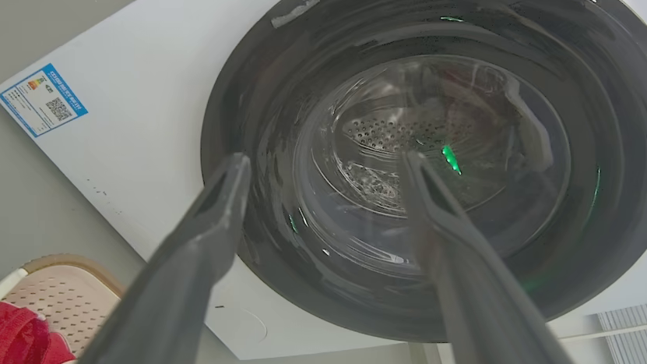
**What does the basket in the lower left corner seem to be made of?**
It seems to be made of plastic.

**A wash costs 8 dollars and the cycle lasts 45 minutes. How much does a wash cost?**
A wash costs 8 dollars.

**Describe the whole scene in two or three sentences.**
A white front-loading washing machine with a dark round door fills most of the view, seen at a tilt. Two grey gripper fingers reach in from the bottom edge. A light-coloured basket with something red in it sits in the lower left corner.

**How much farther than the basket at (61,293) is the point at (96,243) from the camera in centimeters?**
14.3 cm

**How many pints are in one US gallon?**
There are eight pints in one US gallon.

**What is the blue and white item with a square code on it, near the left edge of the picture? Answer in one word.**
Sticker

